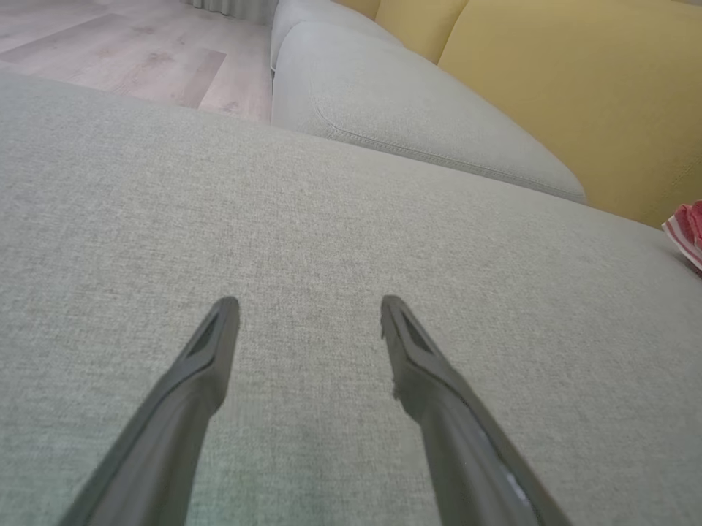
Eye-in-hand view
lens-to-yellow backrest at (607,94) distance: 78cm
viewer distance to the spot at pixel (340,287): 18cm
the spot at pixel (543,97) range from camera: 94cm
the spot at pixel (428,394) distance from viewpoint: 8cm
